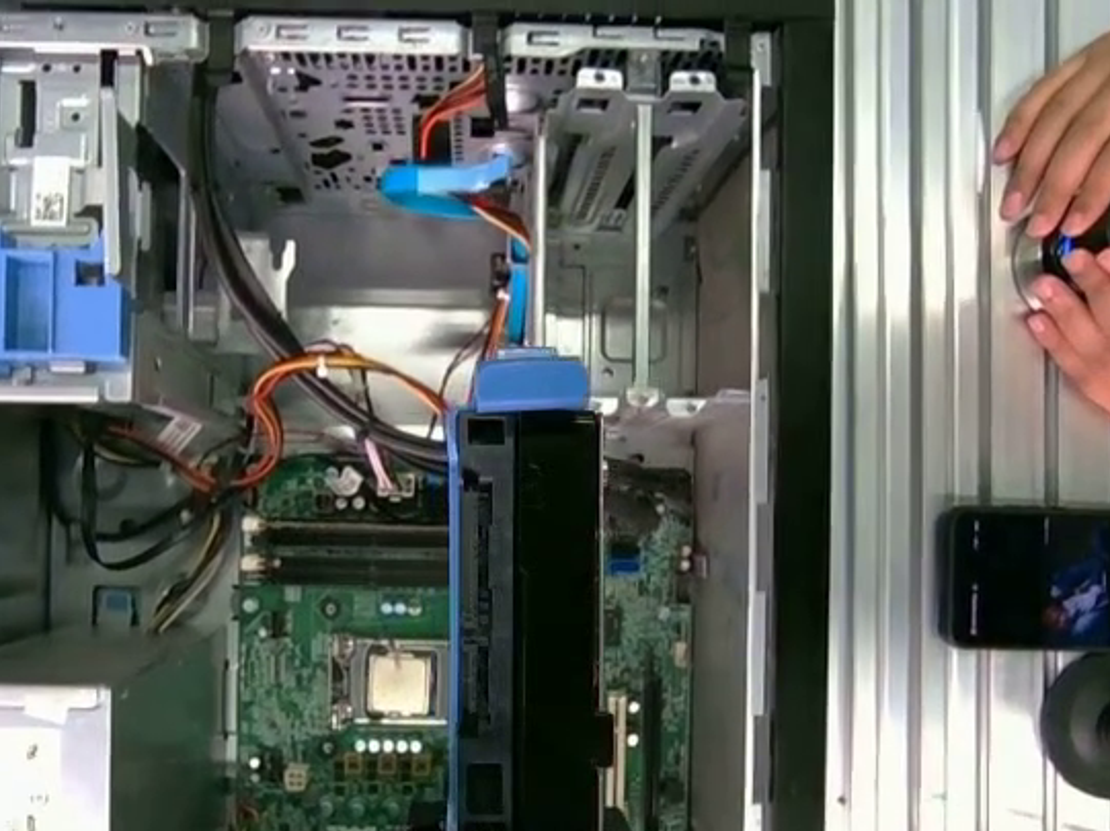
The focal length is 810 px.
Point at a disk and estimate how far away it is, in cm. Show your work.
Position in the image: (526, 616)
Edges: (447, 667), (597, 669)
Span in pixels = √((597 - 447)² + (669 - 667)²) = 150 px
True span ≈ 2.4 cm
Depth = focal length · true span / span in pixels = 810 · 2.4 / 150 = 13.0 cm
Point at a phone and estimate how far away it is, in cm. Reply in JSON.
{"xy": [1035, 577], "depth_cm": 44.6}
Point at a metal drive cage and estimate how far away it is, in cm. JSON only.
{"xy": [639, 226], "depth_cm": 30.4}
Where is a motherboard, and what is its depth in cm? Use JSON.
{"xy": [349, 676], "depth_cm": 43.2}
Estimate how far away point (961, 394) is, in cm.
46.2
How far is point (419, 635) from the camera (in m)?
0.44
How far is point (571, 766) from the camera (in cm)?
12.8
